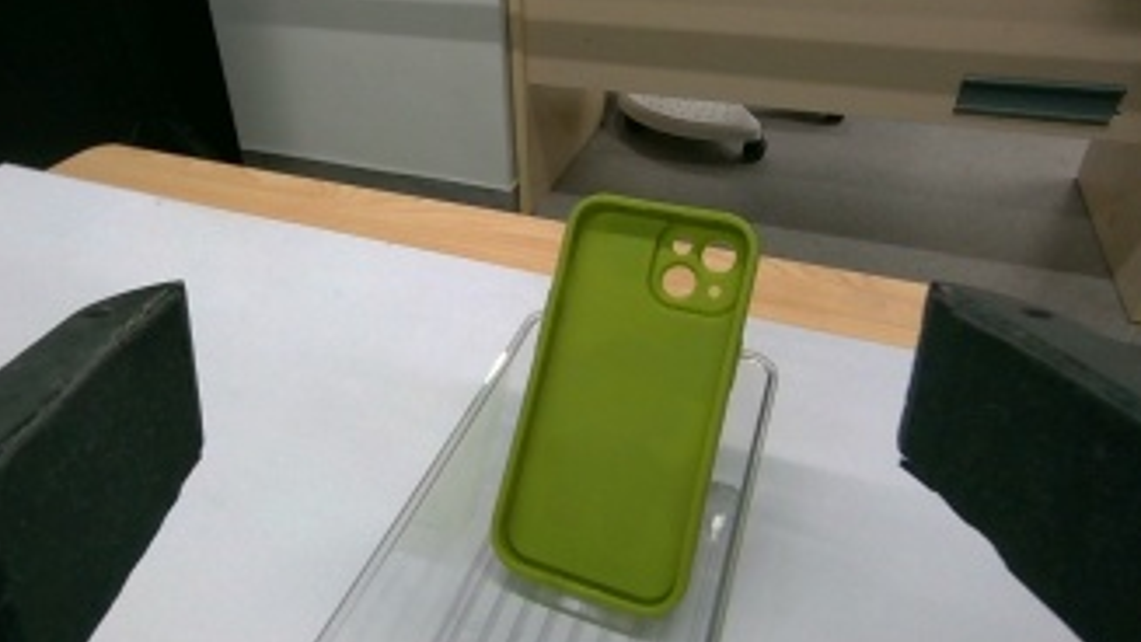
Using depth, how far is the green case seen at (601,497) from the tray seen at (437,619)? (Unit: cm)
approximately 7.6 centimeters
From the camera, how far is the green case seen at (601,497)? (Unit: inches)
approximately 11.3 inches
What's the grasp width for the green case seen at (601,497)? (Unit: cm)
approximately 7.3 centimeters
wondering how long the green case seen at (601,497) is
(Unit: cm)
approximately 15.1 centimeters
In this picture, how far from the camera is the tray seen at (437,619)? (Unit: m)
approximately 0.282 meters
